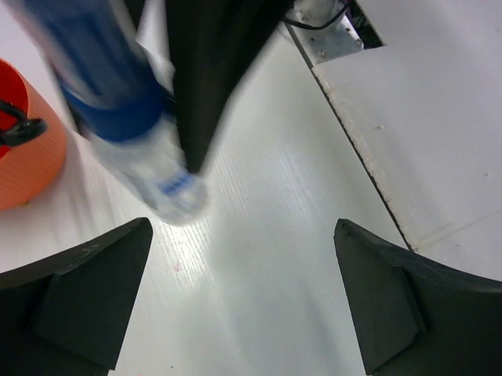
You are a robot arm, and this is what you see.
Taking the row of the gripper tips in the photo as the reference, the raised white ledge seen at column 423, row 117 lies above it.
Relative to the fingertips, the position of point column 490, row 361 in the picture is lower.
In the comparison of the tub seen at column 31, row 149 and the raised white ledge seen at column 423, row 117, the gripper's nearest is the tub.
